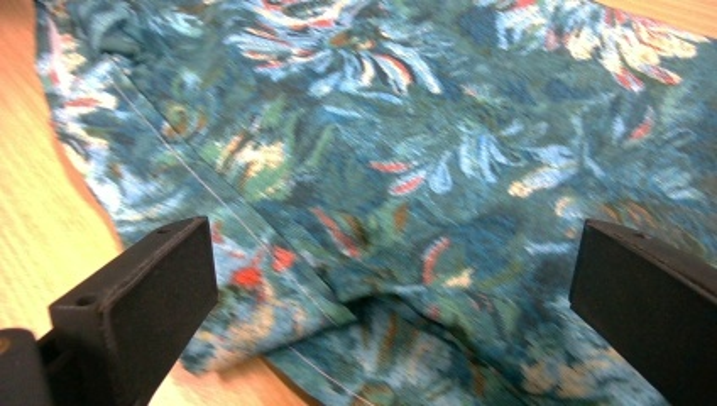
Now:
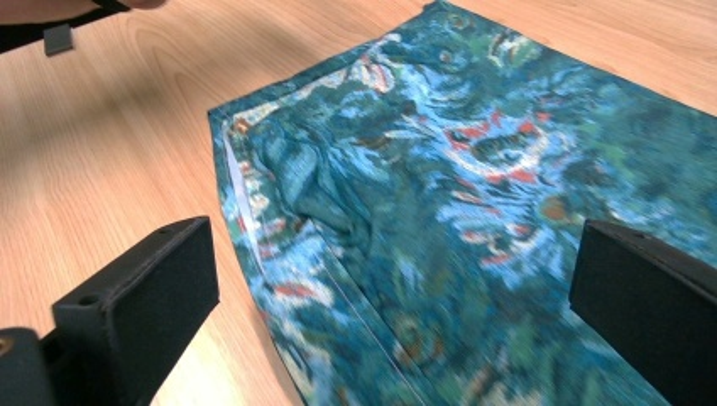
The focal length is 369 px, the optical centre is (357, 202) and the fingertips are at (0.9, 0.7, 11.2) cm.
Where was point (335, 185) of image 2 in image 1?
[143, 34]
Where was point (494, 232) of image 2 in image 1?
[279, 54]
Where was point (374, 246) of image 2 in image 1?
[161, 62]
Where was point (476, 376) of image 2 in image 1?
[232, 140]
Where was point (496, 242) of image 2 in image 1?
[277, 58]
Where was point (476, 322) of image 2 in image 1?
[236, 102]
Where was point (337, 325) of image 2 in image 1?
[118, 121]
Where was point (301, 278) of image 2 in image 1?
[91, 93]
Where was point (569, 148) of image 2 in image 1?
out of view
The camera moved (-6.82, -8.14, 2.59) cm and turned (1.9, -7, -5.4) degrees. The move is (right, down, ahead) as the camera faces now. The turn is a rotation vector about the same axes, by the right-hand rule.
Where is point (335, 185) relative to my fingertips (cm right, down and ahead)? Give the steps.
Same point in image 1: (143, 34)
Lens distortion: small
Without the rotation = (143, 34) rotated by (-1.9, 7, 5.4) degrees = (217, 42)
Disparity in y = 42 - 185 = -143 px
Pixels from centre = 42 - 202 = -160 px
Depth = (focal length · move down - pixels from centre · move ahead) / disparity = (369 · (-8.14) - (-160) · 2.59) / (-143) = (-3003.66 - (-414.4)) / (-143) = -2589.26 / (-143) = 18.1 cm
Right of the camera = (x - centre x) · depth / focal length = (335 - 357) · 18.1 / 369 = -1.1 cm
Down from the camera = (y - centre y) · depth / focal length = (185 - 202) · 18.1 / 369 = -0.8 cm
From the fingertips = (right, down, depth) - fingertips = (-1.1, -0.8, 18.1) - (0.9, 0.7, 11.2) = (-2.0, -1.5, 6.9) cm
Between the fingers? no
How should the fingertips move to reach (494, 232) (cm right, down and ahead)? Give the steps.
Same point in image 1: (279, 54)
Lens distortion: small
Without the rotation = (279, 54) rotated by (-1.9, 7, 5.4) degrees = (339, 66)
Disparity in y = 66 - 232 = -166 px
Pixels from centre = 66 - 202 = -136 px
Depth = (focal length · move down - pixels from centre · move ahead) / disparity = (369 · (-8.14) - (-136) · 2.59) / (-166) = (-3003.66 - (-352.24)) / (-166) = -2651.42 / (-166) = 16.0 cm
Right of the camera = (x - centre x) · depth / focal length = (494 - 357) · 16.0 / 369 = 5.9 cm
Down from the camera = (y - centre y) · depth / focal length = (232 - 202) · 16.0 / 369 = 1.3 cm
From the fingertips = (right, down, depth) - fingertips = (5.9, 1.3, 16.0) - (0.9, 0.7, 11.2) = (5.0, 0.6, 4.8) cm
Between the fingers? no
